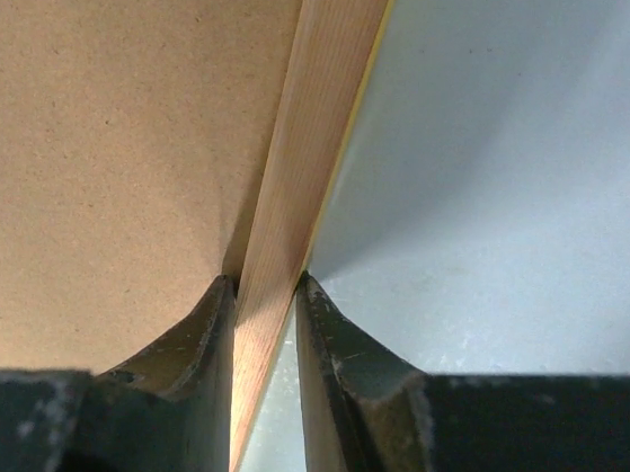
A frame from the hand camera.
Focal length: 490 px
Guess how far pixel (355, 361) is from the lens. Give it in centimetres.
Looking through the camera, pixel (355, 361) is about 8.4cm away.
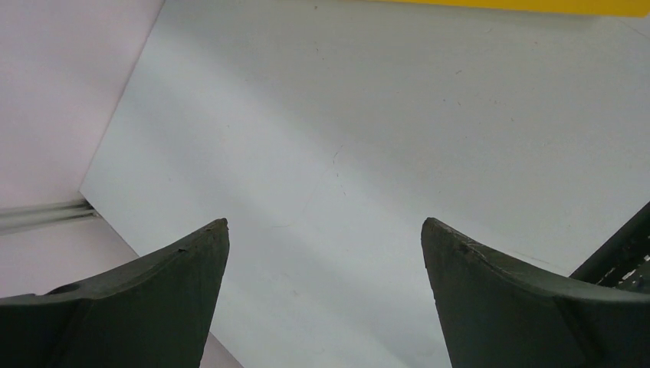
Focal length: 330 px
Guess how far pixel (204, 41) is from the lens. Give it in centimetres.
Looking through the camera, pixel (204, 41) is about 51.9cm away.
